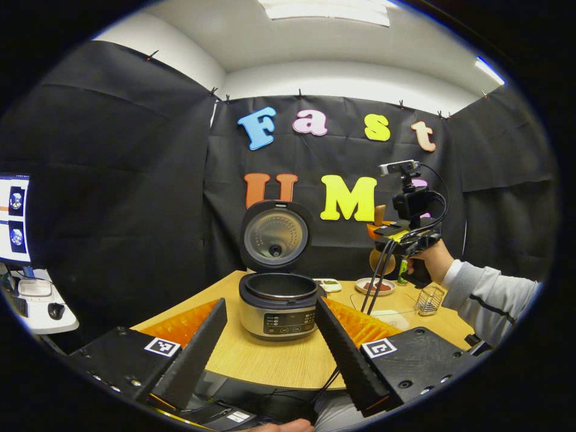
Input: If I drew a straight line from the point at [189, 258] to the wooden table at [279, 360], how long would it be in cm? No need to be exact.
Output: 87
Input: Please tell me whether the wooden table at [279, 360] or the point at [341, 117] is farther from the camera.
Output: point at [341, 117]
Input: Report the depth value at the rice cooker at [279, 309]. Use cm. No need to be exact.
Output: 37
